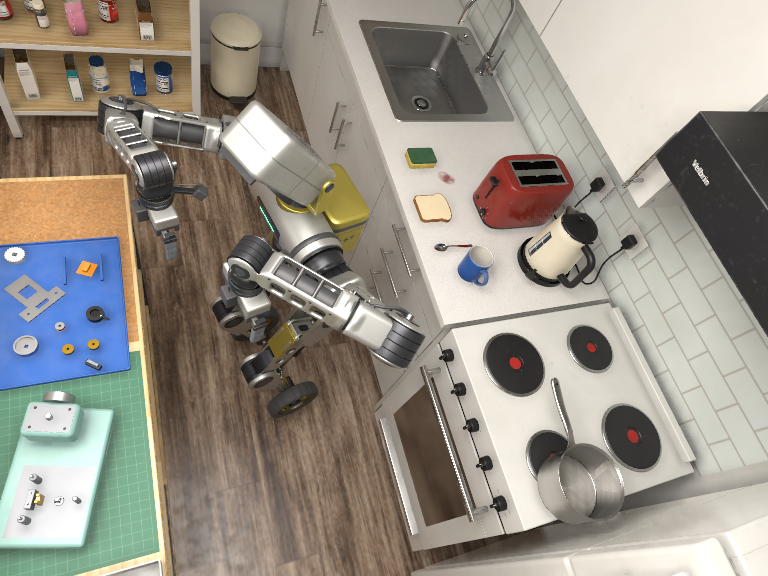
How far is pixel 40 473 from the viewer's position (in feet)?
3.60

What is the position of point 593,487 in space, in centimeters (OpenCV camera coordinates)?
(55.0, 52.3, 140.5)

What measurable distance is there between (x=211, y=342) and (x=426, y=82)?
1440 mm

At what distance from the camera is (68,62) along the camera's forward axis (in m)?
2.37

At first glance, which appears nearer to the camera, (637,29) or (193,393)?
(637,29)

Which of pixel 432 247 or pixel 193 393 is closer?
pixel 432 247

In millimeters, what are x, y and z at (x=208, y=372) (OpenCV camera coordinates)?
(-718, 346, 2191)

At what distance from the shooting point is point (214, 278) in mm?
2399

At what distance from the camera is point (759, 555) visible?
84.8 cm

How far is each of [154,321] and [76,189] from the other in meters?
0.87

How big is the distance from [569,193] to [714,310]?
53.6 cm

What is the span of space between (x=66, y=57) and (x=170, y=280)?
1.08m

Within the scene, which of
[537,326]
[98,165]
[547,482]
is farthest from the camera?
[98,165]

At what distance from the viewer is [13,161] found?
94.38 inches

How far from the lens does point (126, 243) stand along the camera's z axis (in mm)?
1435

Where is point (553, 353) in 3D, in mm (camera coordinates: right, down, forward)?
(504, 195, 1593)

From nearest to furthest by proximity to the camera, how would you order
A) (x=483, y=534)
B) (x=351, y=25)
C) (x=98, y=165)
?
(x=483, y=534) → (x=351, y=25) → (x=98, y=165)

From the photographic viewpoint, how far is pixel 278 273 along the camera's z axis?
889mm

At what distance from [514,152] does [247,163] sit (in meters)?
1.31

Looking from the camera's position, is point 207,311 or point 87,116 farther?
point 87,116

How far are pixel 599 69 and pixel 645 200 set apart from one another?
34.2 centimetres

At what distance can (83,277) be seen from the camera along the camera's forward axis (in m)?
1.35

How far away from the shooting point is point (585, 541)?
1286 mm
